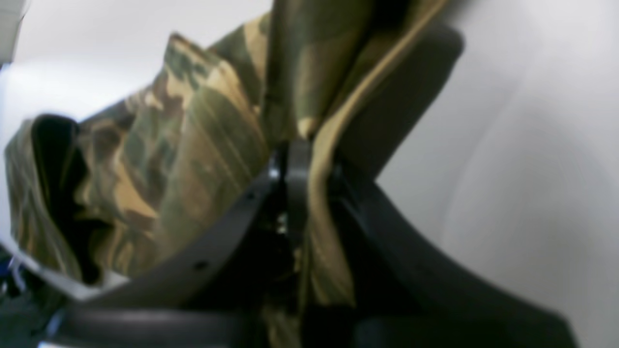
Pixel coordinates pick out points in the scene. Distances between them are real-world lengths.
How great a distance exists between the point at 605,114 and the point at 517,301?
0.096m

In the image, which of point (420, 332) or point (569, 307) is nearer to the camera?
point (420, 332)

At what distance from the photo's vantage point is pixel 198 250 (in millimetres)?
63

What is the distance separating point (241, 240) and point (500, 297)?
5.7 centimetres

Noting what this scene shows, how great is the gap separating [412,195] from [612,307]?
8.1 cm

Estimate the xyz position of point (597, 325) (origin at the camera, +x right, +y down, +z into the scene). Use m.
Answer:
(0.108, 0.057, 0.097)

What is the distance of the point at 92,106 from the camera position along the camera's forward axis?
270 millimetres

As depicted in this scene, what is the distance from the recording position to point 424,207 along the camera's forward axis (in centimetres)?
12.7

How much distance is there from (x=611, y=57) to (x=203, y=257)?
0.507ft

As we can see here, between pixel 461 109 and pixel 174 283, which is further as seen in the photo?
pixel 461 109

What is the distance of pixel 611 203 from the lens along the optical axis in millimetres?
95

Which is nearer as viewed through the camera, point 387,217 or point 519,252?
point 387,217

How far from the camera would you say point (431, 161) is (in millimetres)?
126

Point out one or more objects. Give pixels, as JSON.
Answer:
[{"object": "shirt", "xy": [193, 145]}]

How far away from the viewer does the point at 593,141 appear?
0.098 m

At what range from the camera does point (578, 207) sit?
10.0 cm

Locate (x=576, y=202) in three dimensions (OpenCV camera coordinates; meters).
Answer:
(0.102, 0.011, 0.100)

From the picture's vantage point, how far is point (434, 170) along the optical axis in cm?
12.6
